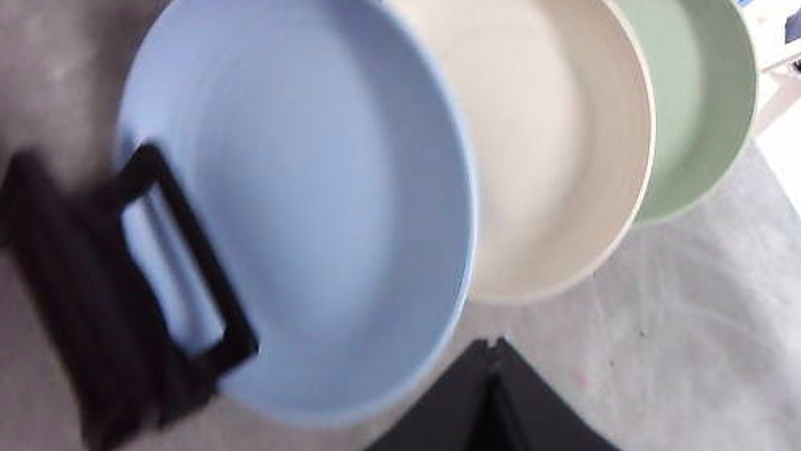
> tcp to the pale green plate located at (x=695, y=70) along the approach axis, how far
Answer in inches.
16.3 in.
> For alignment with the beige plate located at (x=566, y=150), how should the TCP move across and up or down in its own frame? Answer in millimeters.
Right by 43 mm, then down by 40 mm.
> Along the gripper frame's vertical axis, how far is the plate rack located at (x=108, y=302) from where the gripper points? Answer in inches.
Down by 3.3 in.
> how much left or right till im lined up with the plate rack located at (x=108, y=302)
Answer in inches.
Left by 6.9 in.
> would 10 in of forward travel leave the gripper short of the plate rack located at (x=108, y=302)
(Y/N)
N.
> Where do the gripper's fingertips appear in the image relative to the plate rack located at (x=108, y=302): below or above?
Below.
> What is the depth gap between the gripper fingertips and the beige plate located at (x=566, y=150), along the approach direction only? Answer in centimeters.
29.8 cm.
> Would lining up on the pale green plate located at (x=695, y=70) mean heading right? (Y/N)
Y.
